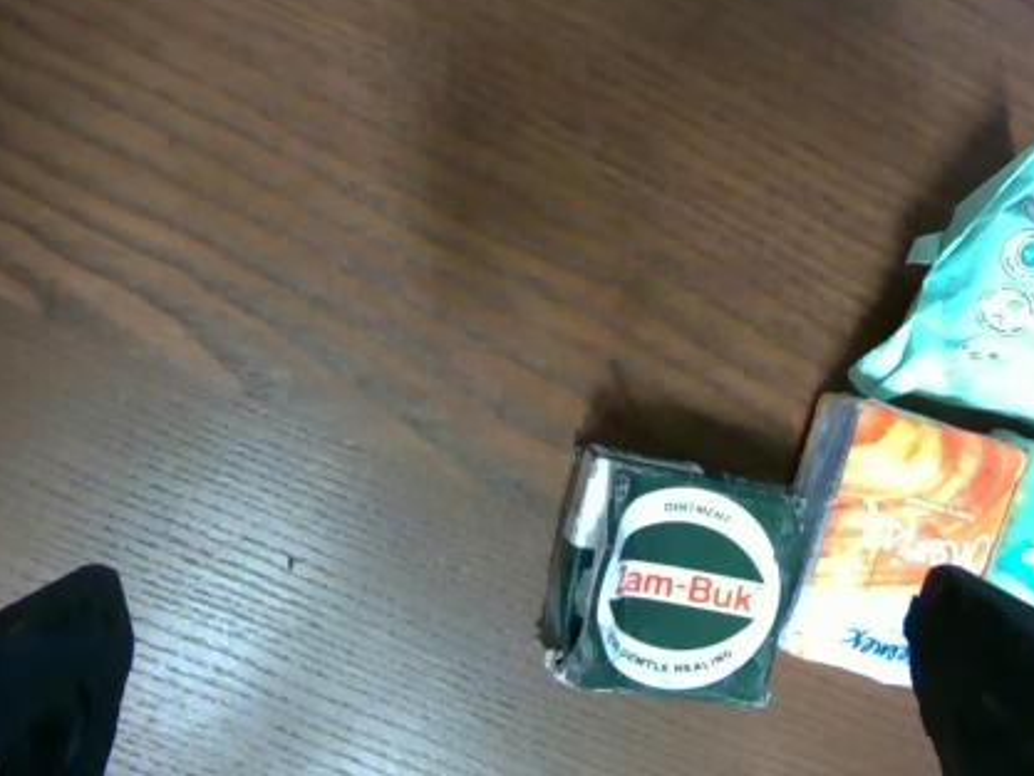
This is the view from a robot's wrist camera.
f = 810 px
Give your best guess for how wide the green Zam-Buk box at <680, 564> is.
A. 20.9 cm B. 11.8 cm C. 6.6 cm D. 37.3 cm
C.
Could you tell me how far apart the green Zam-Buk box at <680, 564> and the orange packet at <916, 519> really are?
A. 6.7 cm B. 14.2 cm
A.
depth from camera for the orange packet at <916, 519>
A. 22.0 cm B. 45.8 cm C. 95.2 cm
A.
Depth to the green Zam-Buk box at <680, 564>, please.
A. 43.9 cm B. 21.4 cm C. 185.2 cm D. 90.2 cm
B.
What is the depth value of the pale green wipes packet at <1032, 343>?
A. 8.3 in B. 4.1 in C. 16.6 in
A.
